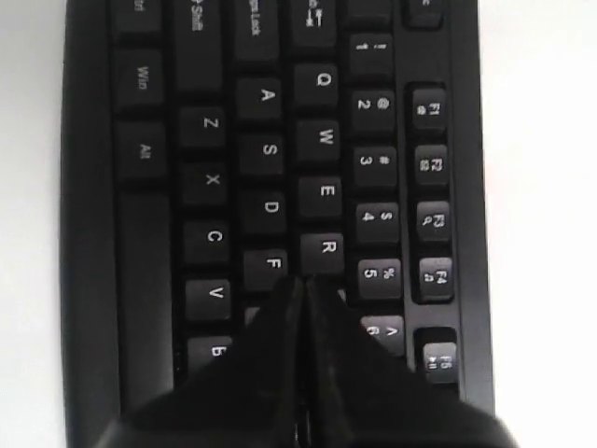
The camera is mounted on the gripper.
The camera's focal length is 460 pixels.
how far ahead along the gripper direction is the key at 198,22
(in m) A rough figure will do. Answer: 0.06
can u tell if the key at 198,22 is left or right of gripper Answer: left
